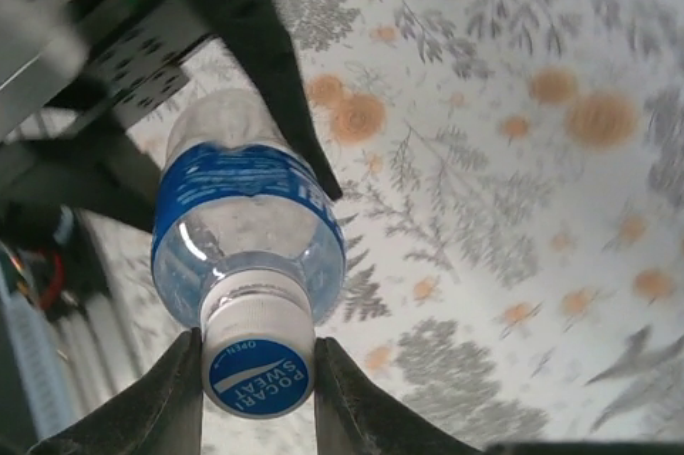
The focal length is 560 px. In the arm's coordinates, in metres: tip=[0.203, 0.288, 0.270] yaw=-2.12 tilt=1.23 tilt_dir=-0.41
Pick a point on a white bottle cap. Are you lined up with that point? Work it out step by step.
White bottle cap: at (255, 314)
Spot straight below the gripper: (262, 345)
Error right in the image: about 0.004 m
Error up in the image: about 0.005 m
Image right, in the arm's axes = (cos(yaw), sin(yaw)) = (cos(-2.12), sin(-2.12)) = (-0.522, -0.853)
Image up, in the arm's axes = (-sin(yaw), cos(yaw)) = (0.853, -0.522)
Move = error right * image right + error up * image up = 0.004 * (-0.522, -0.853) + 0.005 * (0.853, -0.522) = (0.002, -0.006) m
Target = tip + move = (0.203, 0.288) + (0.002, -0.006) = (0.205, 0.282) m
Distance to move = sqrt(0.002^2 + (-0.006)^2) = 0.006 m
Lined up (within 0.02 m)? 0.006 < 0.02, so yes
